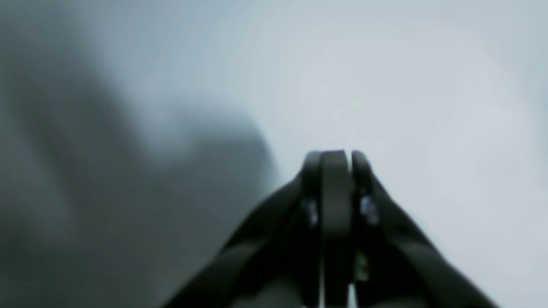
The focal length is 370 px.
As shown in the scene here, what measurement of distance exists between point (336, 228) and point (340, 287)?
0.017 metres

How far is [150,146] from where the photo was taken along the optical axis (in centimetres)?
22.8

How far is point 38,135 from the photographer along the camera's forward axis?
246mm

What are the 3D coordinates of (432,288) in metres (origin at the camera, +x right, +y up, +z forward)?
(0.028, -0.024, 0.061)

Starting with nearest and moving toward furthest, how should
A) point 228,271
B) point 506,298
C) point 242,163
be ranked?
point 228,271
point 506,298
point 242,163

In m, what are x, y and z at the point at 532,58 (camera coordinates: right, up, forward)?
(0.117, 0.044, 0.155)

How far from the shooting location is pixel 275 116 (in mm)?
204

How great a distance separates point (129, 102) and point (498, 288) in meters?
0.223

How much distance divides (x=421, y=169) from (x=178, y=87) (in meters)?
0.144

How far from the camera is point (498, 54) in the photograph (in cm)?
16.1

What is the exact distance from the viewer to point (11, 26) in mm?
251

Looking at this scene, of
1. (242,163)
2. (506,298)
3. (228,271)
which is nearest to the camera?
(228,271)

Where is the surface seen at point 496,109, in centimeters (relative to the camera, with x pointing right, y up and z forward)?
(10.3, 2.1, 15.9)

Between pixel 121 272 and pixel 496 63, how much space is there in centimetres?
22.9

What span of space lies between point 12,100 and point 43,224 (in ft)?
0.254

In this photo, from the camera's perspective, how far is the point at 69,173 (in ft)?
0.785

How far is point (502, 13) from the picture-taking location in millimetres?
162

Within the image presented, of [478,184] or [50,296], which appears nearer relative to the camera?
[478,184]

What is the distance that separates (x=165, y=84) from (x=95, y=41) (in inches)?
2.07

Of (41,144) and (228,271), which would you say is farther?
(41,144)

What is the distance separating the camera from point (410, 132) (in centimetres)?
17.5

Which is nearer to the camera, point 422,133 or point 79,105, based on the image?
point 422,133

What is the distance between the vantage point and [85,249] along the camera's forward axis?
0.231 metres
